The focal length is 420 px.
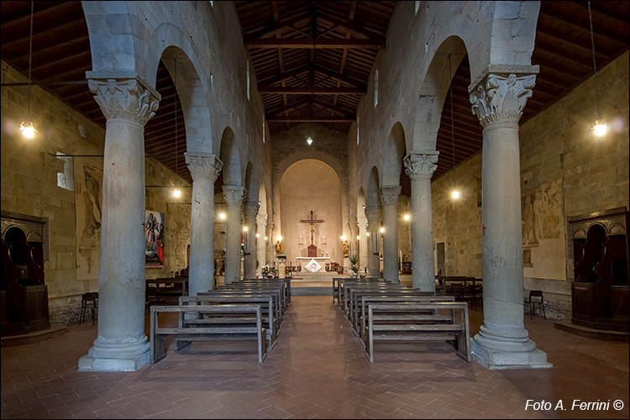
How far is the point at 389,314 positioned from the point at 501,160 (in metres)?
3.70

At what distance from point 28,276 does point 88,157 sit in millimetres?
4345

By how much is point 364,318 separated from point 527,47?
4.87m

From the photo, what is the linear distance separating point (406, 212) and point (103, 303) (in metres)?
22.6

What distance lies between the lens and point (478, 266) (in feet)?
53.5

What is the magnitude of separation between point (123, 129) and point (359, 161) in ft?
57.7

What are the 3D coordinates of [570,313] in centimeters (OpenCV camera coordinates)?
(622, 252, 1016)

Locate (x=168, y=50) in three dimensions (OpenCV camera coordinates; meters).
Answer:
(-3.03, -3.29, 8.65)

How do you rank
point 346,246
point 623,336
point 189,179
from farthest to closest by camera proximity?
point 346,246, point 189,179, point 623,336

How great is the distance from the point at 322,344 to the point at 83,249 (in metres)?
8.20

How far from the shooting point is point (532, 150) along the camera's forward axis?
12008 millimetres

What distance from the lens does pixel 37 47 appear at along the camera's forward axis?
8.87 m

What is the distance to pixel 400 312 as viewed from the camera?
8492 mm

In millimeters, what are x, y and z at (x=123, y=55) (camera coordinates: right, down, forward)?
(-2772, -2226, 6039)

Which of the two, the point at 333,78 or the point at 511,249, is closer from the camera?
the point at 511,249

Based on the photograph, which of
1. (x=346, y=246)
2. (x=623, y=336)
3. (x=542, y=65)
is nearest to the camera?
(x=623, y=336)

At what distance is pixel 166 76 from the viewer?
40.4ft

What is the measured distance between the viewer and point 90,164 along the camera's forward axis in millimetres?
12500

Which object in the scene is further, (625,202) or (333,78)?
(333,78)

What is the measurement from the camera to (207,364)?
6.19m

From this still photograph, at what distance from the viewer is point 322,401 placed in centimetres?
468

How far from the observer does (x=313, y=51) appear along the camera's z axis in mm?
20203

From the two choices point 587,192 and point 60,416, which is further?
point 587,192
